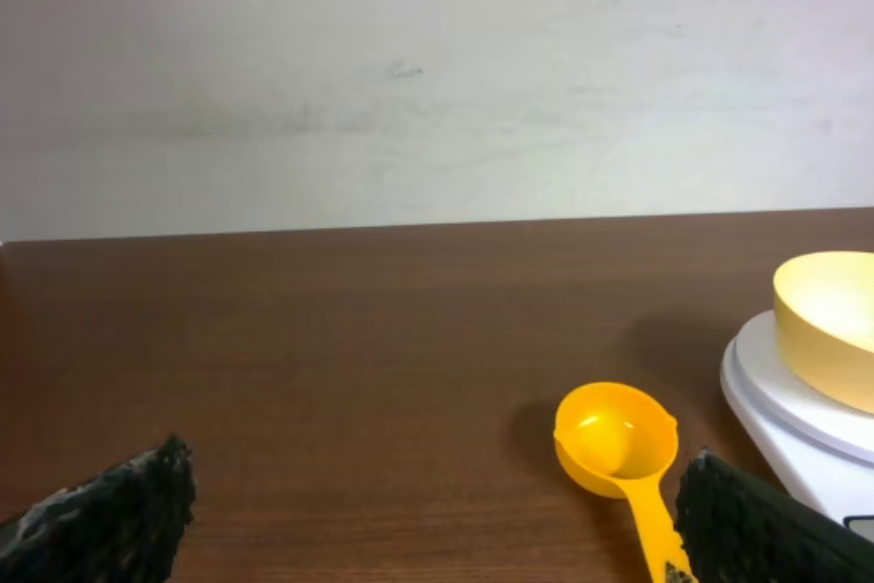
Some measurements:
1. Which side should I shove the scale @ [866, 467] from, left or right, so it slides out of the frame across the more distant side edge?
right
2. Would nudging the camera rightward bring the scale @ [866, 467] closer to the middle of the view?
yes
